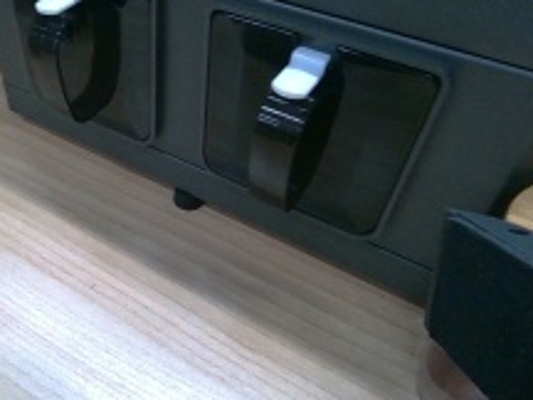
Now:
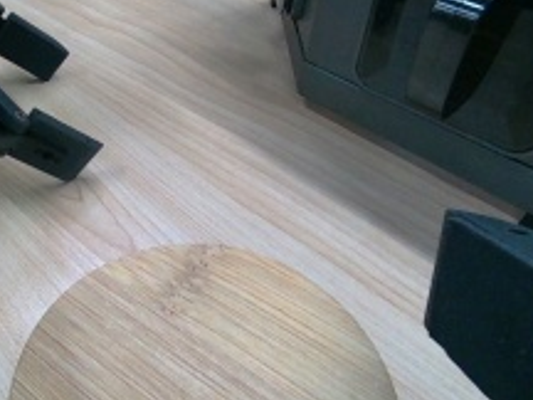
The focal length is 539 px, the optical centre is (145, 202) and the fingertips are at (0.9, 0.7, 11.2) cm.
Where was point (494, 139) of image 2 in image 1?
[129, 132]
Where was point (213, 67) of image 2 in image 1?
out of view
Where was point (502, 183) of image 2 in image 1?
[151, 166]
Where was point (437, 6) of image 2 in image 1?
[35, 37]
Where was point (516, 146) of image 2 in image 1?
[144, 136]
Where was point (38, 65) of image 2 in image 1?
out of view
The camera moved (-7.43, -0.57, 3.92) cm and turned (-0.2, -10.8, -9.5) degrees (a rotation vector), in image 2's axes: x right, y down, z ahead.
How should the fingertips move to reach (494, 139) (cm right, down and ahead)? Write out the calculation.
Match in image 1: (129, 132)
Lens distortion: small
Corrected for the turn = (129, 132) rotated by (0.2, 10.8, 9.5) degrees = (243, 136)
Shift in x = 243 - 494 = -251 px
Pixels from centre = 243 - 145 = 98 px
Depth = (focal length * move right - pixels from centre * move ahead) / shift = (539 * (-7.43) - 98 * 3.92) / (-251) = (-4004.77 - 384.16) / (-251) = -4388.93 / (-251) = 17.5 cm
Right of the camera ≈ 11.5 cm
Down from the camera ≈ -2.1 cm
From the fingertips = (right, down, depth) - fingertips = (11.5, -2.1, 17.5) - (0.9, 0.7, 11.2) = (10.6, -2.8, 6.3) cm
Would closing now pinch that exact spot? no
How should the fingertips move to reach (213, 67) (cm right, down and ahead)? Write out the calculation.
Match in image 1: out of view, so can't triangulate
Depth ≈ 26.7 cm
Right of the camera = (x - centre x) * depth / focal length = (213 - 145) * 26.7 / 539 = 3.4 cm
Down from the camera = (y - centre y) * depth / focal length = (67 - 202) * 26.7 / 539 = -6.7 cm
From the fingertips = (right, down, depth) - fingertips = (3.4, -6.7, 26.7) - (0.9, 0.7, 11.2) = (2.5, -7.4, 15.5) cm
Would closing now pinch that exact spot? no
